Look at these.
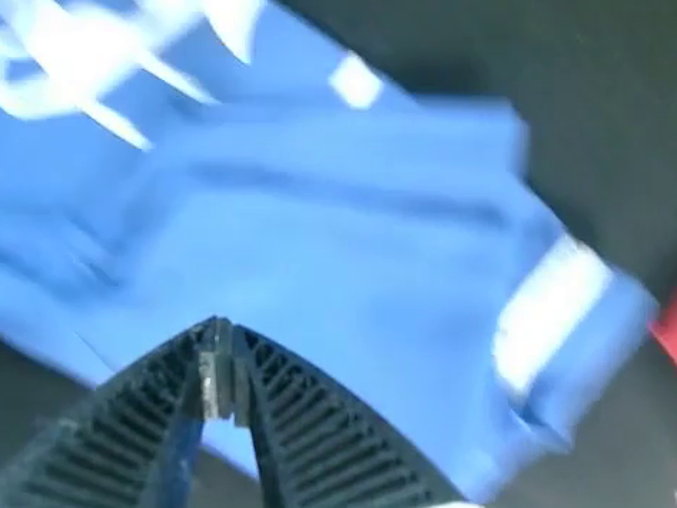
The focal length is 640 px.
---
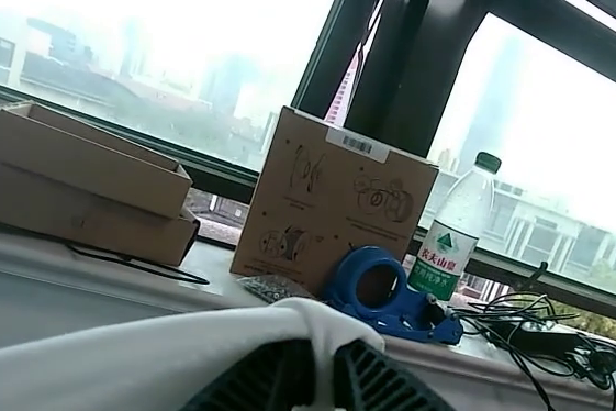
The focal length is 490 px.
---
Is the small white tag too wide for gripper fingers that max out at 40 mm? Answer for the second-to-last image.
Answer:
no
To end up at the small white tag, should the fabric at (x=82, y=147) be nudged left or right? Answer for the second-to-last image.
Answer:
right
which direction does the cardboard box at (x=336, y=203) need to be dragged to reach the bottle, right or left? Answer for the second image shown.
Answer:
right
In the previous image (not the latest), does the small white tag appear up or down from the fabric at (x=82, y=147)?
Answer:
down
